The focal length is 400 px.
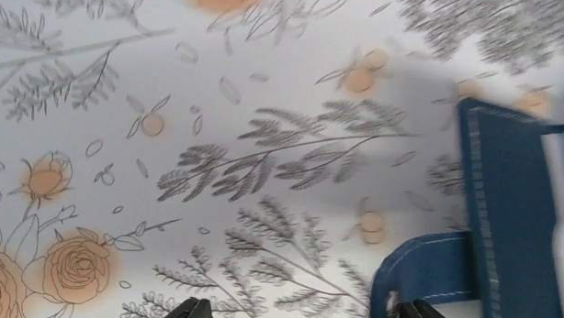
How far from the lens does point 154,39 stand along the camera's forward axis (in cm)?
17.4

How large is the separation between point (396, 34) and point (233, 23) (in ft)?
0.231

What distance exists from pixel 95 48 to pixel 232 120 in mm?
66

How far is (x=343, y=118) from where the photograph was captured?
0.168m

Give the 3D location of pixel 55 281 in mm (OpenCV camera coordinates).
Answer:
(-90, 49, 159)

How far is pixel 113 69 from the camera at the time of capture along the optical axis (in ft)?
0.564

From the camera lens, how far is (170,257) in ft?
0.525

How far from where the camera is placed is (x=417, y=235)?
160mm

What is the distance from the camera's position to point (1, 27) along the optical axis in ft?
0.575

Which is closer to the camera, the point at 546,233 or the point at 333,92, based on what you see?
the point at 546,233

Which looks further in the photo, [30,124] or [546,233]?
[30,124]

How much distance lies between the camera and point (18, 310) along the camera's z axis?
15.8cm

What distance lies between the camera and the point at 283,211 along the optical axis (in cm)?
16.2

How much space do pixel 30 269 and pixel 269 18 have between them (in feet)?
0.466

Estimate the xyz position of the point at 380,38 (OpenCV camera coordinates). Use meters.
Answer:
(0.043, -0.052, 0.173)

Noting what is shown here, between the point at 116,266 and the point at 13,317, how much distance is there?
0.145 feet

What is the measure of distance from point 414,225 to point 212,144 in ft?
0.296

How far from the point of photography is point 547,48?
172mm

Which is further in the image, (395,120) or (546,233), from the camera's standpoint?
(395,120)

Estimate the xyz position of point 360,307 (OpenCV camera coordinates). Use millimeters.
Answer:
(32, 60, 156)

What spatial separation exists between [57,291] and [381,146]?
0.144 meters
